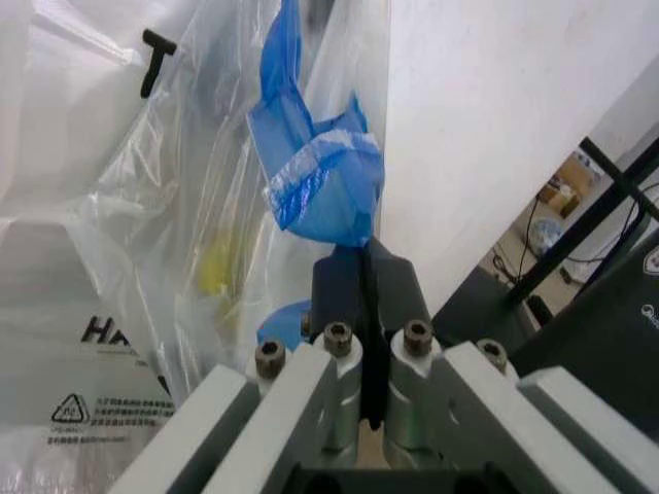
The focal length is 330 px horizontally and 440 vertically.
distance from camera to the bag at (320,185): 12 cm.
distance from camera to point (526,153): 50 cm.
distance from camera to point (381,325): 9 cm.
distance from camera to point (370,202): 13 cm.
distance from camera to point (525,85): 42 cm.
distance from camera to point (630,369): 56 cm.
